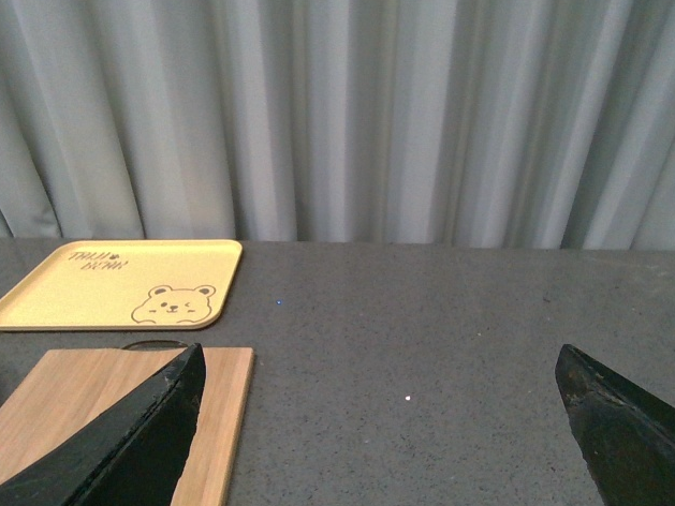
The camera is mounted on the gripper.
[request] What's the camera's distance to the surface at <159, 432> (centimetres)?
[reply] ~7.8 cm
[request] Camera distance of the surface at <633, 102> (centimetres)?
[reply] ~62.6 cm
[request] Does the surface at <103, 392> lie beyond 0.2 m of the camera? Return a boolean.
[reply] True
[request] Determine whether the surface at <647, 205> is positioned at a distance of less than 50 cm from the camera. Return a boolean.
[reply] False
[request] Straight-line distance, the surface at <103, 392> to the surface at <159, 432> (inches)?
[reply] ~16.5 in
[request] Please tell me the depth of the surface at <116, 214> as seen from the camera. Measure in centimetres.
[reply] ~71.5 cm
